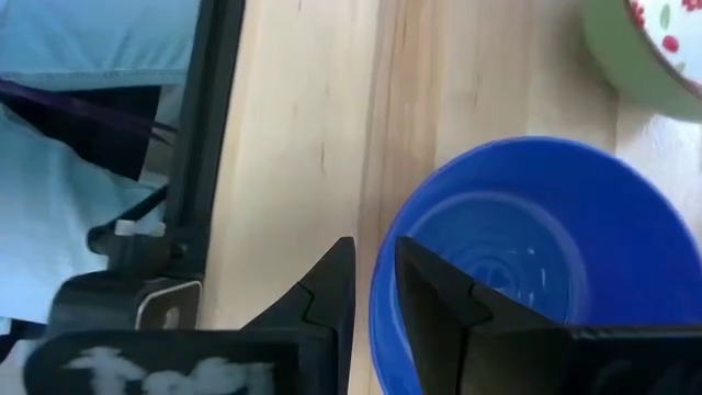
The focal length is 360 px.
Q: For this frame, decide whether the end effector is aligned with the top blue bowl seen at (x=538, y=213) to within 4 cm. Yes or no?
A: no
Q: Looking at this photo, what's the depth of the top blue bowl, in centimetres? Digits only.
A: 15.4
